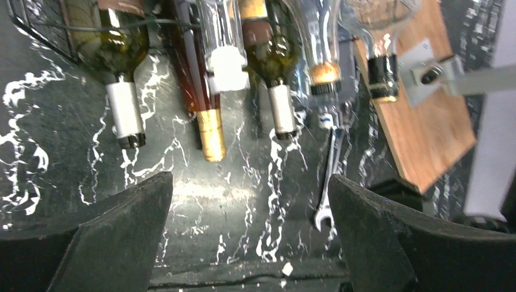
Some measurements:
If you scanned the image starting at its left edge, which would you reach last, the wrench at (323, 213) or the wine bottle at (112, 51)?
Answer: the wrench
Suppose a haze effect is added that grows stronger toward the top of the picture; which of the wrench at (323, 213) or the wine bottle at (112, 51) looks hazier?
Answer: the wine bottle
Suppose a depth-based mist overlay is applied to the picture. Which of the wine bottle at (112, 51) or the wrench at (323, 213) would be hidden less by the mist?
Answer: the wine bottle
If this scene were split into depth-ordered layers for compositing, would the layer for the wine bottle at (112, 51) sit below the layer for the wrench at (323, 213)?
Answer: no
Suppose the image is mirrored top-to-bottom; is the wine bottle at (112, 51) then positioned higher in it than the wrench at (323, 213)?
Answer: no
